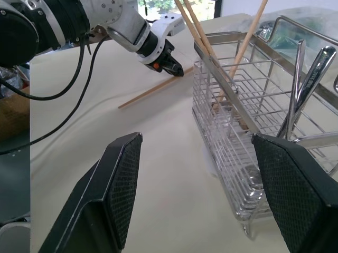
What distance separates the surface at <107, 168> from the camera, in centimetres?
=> Around 6.6 cm
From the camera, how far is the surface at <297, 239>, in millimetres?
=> Around 64 mm
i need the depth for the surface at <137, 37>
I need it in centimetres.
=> Around 34.5 cm
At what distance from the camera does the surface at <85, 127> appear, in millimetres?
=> Around 366 mm
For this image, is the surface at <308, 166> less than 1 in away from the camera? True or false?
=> False
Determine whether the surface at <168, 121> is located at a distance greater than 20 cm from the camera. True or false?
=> True
